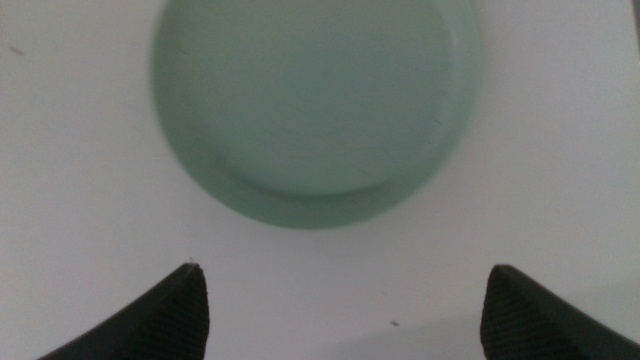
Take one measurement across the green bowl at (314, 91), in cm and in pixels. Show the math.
True size ≈ 18.5 cm
Edges: (158, 114), (469, 114)
Size in the image = 469 - 158 = 311 px
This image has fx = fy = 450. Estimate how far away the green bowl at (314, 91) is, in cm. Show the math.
Distance = focal length × true size / size in the image = 450 × 18.5 / 311 = 26.8 cm
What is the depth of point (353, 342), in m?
0.271
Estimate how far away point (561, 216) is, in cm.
26.9
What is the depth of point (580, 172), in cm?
26.8
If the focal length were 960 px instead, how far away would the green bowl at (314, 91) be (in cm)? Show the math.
Distance = focal length × true size / size in the image = 960 × 18.5 / 311 = 57.1 cm
